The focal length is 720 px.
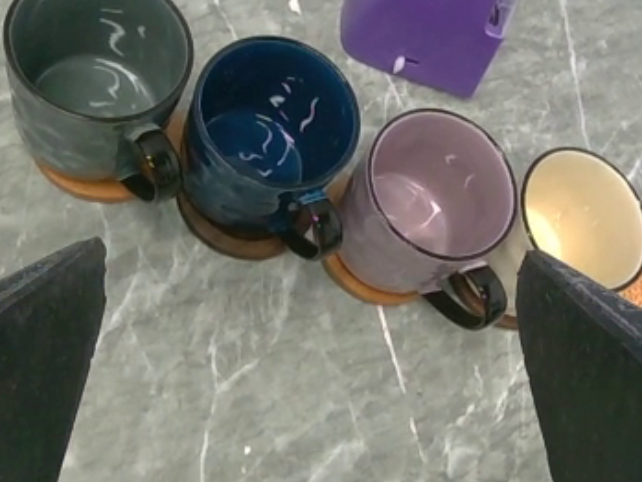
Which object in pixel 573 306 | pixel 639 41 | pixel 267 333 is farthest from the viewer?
pixel 639 41

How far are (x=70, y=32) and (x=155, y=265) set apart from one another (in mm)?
139

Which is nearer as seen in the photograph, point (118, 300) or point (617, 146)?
point (118, 300)

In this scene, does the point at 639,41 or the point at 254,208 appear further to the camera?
the point at 639,41

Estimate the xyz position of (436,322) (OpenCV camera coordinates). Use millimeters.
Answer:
(75, 52, 467)

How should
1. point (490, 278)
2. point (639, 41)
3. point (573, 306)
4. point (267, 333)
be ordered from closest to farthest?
point (573, 306) → point (490, 278) → point (267, 333) → point (639, 41)

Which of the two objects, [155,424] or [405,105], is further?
[405,105]

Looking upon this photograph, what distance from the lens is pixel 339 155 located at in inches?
15.39

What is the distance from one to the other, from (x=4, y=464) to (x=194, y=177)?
0.297 meters

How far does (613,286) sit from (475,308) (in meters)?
0.085

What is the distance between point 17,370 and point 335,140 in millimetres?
302

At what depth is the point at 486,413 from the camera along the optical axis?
1.497 feet

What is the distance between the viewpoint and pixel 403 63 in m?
0.500

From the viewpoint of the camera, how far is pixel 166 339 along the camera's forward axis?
410 mm

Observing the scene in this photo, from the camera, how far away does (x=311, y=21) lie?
20.24 inches

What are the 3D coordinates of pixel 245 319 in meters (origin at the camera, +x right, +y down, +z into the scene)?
(-0.044, 0.045, 0.427)

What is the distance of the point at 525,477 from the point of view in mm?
451

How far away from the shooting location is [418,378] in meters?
0.450

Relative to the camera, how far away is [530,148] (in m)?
0.539

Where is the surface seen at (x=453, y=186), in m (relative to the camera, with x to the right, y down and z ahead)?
(0.081, -0.033, 0.437)

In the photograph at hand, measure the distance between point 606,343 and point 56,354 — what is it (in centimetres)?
9.0

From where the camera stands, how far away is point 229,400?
0.410 metres

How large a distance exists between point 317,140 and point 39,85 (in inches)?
6.32
